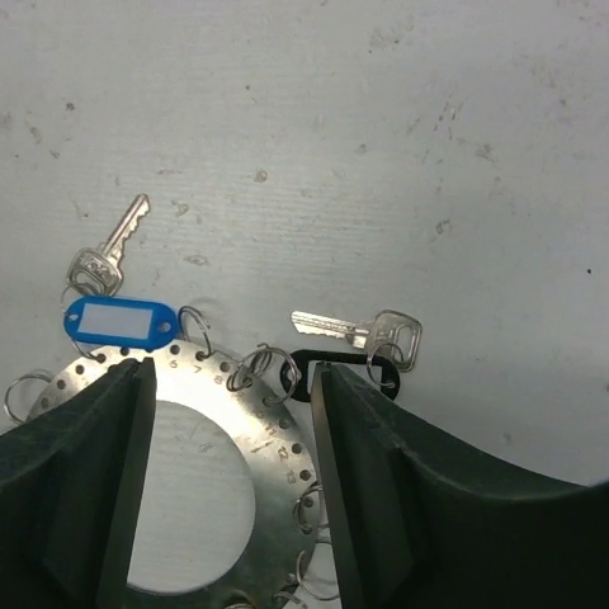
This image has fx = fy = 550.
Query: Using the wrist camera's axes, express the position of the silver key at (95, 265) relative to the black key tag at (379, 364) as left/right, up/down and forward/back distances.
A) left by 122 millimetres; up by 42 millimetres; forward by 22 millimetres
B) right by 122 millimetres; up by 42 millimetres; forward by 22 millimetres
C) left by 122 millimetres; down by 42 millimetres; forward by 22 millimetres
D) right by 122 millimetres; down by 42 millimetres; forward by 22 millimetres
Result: A
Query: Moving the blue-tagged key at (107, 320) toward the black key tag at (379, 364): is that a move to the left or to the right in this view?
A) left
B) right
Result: B
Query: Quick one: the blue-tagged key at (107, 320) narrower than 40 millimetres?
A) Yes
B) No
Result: A
